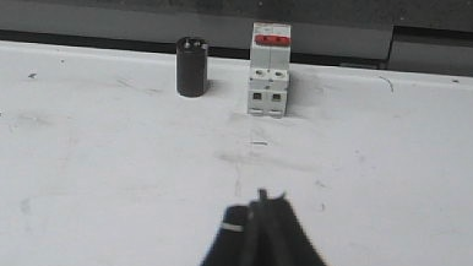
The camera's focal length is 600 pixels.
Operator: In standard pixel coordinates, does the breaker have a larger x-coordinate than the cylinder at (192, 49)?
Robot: yes
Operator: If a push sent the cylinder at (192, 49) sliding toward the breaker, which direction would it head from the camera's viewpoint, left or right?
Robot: right
